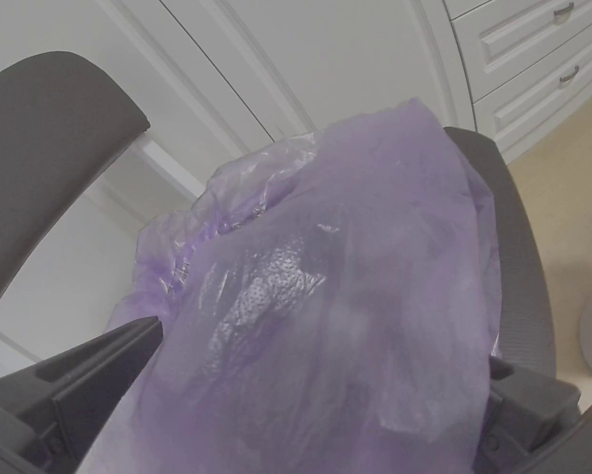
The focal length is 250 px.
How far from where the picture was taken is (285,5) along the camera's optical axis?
26.7 centimetres

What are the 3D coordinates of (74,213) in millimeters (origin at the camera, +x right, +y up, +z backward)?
(-543, 40, -469)

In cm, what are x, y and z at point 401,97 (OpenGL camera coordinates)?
(20.2, 25.0, -39.6)

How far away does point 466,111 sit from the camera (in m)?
0.431

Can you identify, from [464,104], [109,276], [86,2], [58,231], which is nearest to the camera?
[86,2]

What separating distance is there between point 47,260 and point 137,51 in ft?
1.821

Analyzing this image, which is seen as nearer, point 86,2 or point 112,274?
point 86,2

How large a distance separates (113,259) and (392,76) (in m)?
0.812

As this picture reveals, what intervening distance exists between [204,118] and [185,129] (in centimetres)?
4.2

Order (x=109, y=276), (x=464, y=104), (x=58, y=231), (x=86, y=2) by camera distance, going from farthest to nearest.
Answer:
1. (x=109, y=276)
2. (x=58, y=231)
3. (x=464, y=104)
4. (x=86, y=2)

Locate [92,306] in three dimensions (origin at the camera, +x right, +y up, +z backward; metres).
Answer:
(-0.529, -0.202, -0.527)

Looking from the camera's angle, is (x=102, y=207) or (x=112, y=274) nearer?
(x=102, y=207)

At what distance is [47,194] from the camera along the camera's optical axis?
194 millimetres

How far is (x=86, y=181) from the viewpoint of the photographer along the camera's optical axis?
0.775 ft

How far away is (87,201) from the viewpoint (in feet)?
1.445

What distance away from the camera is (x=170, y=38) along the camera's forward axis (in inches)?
10.57

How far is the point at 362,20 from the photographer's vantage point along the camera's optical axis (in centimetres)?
29.5

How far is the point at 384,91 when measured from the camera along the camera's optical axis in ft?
1.262

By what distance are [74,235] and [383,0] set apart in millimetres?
840

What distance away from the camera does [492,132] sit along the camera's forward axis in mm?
474

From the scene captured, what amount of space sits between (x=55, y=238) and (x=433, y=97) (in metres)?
0.945

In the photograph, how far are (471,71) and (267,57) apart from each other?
407 mm

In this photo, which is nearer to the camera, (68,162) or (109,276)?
(68,162)
